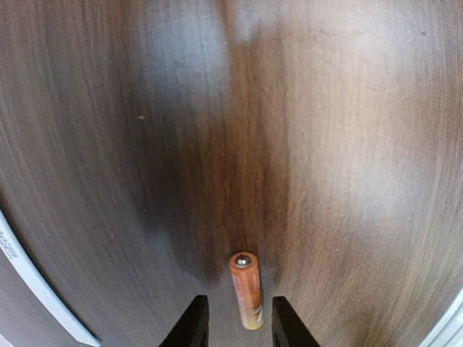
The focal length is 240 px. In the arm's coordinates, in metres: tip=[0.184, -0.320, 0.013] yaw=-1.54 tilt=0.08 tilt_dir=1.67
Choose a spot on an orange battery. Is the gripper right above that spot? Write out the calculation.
Orange battery: pixel (243, 263)
Spot straight below the gripper: (241, 296)
Error right in the image ≈ 0.001 m
Error up in the image ≈ 0.020 m
Image right, in the arm's axes = (cos(yaw), sin(yaw)) = (cos(-1.54), sin(-1.54)) = (0.031, -1.000)
Image up, in the arm's axes = (-sin(yaw), cos(yaw)) = (1.000, 0.031)
Move = error right · image right + error up · image up = 0.001 · (0.031, -1.000) + 0.020 · (1.000, 0.031) = (0.020, 0.000) m
Target = tip + move = (0.184, -0.320) + (0.020, 0.000) = (0.204, -0.320) m
Length of the move = √(0.020² + 0.000²) = 0.02000 m
Lined up (within 0.02 m)? 0.02000 ≥ 0.02, so no
